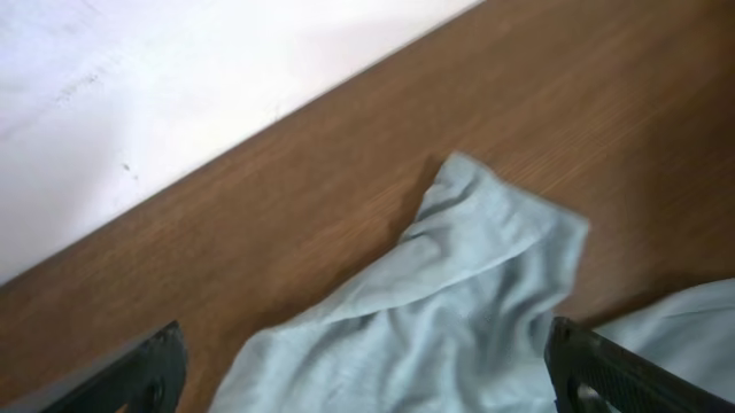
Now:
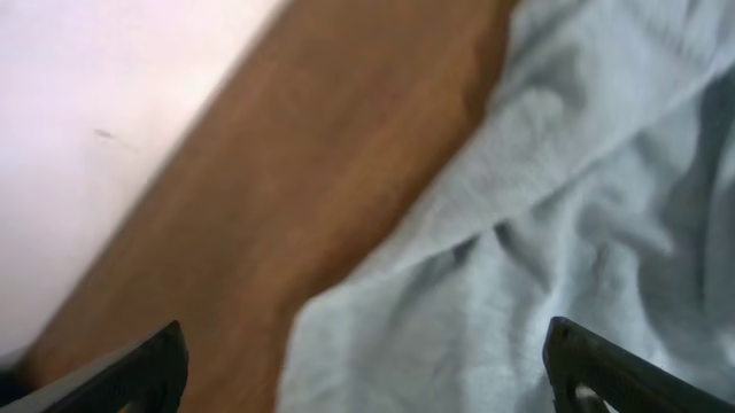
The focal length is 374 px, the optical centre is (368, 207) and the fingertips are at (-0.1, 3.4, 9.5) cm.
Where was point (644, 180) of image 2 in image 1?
[470, 302]
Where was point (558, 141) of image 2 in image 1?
[432, 271]
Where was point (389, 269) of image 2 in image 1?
[321, 321]
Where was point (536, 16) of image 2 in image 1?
[437, 199]
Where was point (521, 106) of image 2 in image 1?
[419, 244]
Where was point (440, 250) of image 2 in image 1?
[354, 316]
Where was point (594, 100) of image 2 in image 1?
[454, 254]
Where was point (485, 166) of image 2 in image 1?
[391, 274]
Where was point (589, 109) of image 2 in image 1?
[451, 258]
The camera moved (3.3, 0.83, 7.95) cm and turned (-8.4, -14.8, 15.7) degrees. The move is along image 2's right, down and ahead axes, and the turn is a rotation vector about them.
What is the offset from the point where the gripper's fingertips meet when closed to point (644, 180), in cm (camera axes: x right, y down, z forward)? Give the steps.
In image 1: (470, 302)
Lens distortion: too large to triangulate
Estimated depth ~ 11.6 cm
Right of the camera = (x - centre x) * depth / focal length = (644 - 368) * 11.6 / 374 = 8.6 cm
Down from the camera = (y - centre y) * depth / focal length = (180 - 207) * 11.6 / 374 = -0.8 cm
Offset = (right, down, depth) - fingertips = (8.6, -0.8, 11.6) - (-0.1, 3.4, 9.5) = (8.7, -4.2, 2.1) cm
Between the fingers? no
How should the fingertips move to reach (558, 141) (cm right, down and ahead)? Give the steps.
In image 1: (432, 271)
Lens distortion: small
With the camera's turn undone = (432, 271) rotated by (8.4, 14.8, -15.7) degrees = (545, 184)
Shift in y = 184 - 141 = 43 px
Pixels from centre = 184 - 207 = -23 px
Depth = (focal length * move down - pixels from centre * move ahead) / shift = (374 * 0.83 - (-23) * 7.95) / 43 = (310.42 - (-182.85)) / 43 = 493.27 / 43 = 11.5 cm
Right of the camera = (x - centre x) * depth / focal length = (558 - 368) * 11.5 / 374 = 5.8 cm
Down from the camera = (y - centre y) * depth / focal length = (141 - 207) * 11.5 / 374 = -2.0 cm
Offset = (right, down, depth) - fingertips = (5.8, -2.0, 11.5) - (-0.1, 3.4, 9.5) = (5.9, -5.4, 2.0) cm
Between the fingers? no
